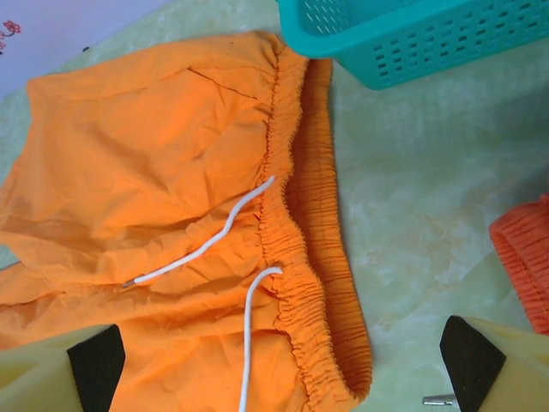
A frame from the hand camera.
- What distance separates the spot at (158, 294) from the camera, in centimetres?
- Around 29.6 centimetres.
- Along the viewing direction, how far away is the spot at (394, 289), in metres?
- Around 0.243 metres.
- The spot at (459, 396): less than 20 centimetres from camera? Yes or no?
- Yes.
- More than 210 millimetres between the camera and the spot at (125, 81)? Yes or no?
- Yes.
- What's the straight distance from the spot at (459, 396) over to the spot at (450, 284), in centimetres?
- Around 15.9 centimetres.
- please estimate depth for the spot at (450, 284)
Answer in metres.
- Around 0.229 metres.
